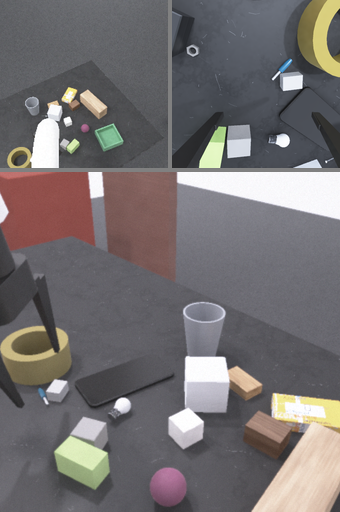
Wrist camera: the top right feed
1. How much approach distance remains between the fingertips and the bulb, in mm? Tell me briefly.
Estimated 66 millimetres.
2. In the wrist camera's image, what's the vertical gap between the nut and the gripper's pointing direction, in mm? Tell me briefly.
It's 60 millimetres up.
3. From what the wrist cam shows, up or down to be dead-on the block @ 291,81? Tell me briefly.
That's a move up.
4. the move, not forward, that aims the claw at the plug, in mm? Tell me briefly.
I'd say 23 millimetres right and 34 millimetres up.
5. The plug — how far ahead of the fingertips along the approach axis, in mm? Tell me briefly.
71 millimetres ahead.
